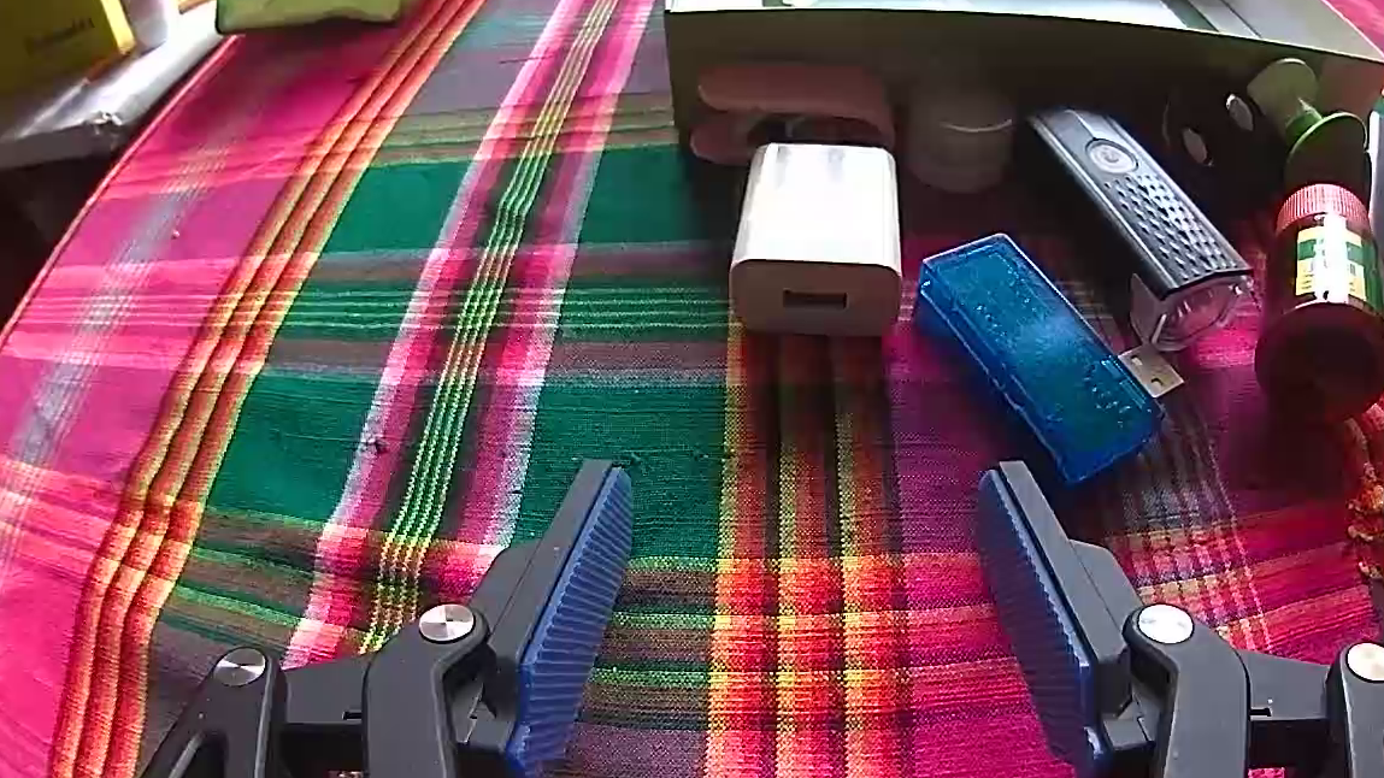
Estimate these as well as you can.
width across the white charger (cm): 3.2
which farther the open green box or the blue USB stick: open green box
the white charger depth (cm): 14.2
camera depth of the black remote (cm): 14.9
